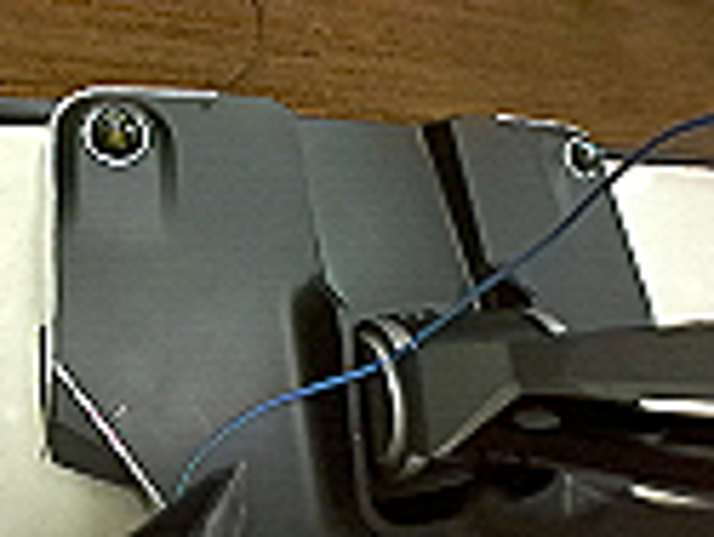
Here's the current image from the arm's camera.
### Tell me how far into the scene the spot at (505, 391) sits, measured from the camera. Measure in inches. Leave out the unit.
13.4

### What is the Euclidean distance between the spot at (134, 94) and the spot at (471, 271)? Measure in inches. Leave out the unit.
15.5

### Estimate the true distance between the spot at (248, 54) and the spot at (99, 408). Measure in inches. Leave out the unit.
24.0

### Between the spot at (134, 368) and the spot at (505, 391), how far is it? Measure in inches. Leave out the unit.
11.1

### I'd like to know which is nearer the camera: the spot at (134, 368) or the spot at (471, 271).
spot at (134, 368)

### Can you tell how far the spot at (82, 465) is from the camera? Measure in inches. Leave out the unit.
16.2

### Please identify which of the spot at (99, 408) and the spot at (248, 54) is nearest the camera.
spot at (99, 408)

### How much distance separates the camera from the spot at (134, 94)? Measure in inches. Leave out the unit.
18.1

